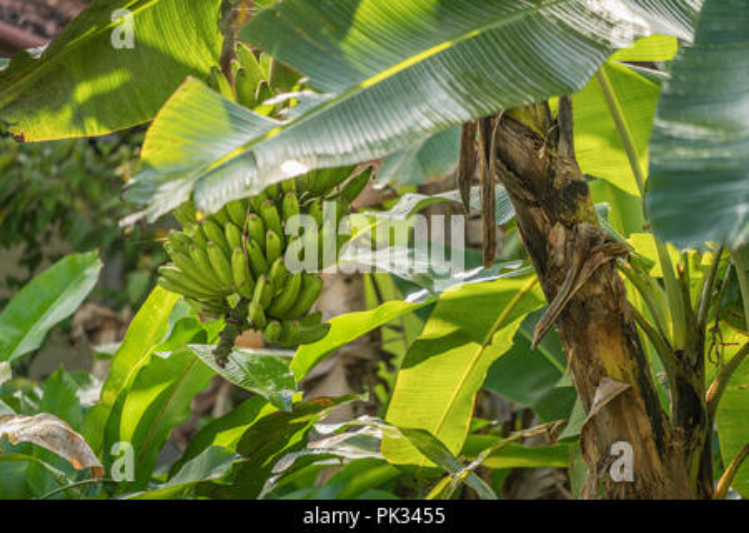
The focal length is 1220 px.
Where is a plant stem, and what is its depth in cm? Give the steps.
Position in the image: (639, 177)
Edge pixels: (603, 67), (683, 347)
Size in the image = √((683 − 603)² + (347 − 67)²) = 291 px
True size ≈ 61.8 cm
Depth = focal length × true size ÷ size in the image = 1220 × 61.8 ÷ 291 = 259.1 cm
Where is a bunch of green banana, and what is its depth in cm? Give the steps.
Position in the image: (255, 260)
Edge pixels: (170, 290), (347, 210)
Size in the image = √((347 − 170)² + (290 − 210)²) = 194 px
True size ≈ 41.7 cm
Depth = focal length × true size ÷ size in the image = 1220 × 41.7 ÷ 194 = 262.2 cm
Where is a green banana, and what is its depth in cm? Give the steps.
Position in the image: (183, 282)
Edge pixels: (158, 267), (212, 297)
Size in the image = √((212 − 158)² + (297 − 267)²) = 62 px
True size ≈ 13.2 cm
Depth = focal length × true size ÷ size in the image = 1220 × 13.2 ÷ 62 = 259.7 cm
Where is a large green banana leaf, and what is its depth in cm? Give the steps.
Position in the image: (455, 362)
Edge pixels: (391, 462), (515, 277)
Size in the image = √((515 − 391)² + (462 − 277)²) = 223 px
True size ≈ 55.7 cm
Depth = focal length × true size ÷ size in the image = 1220 × 55.7 ÷ 223 = 304.7 cm
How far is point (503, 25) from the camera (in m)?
2.239
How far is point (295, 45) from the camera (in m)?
2.163
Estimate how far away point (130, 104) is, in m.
2.933
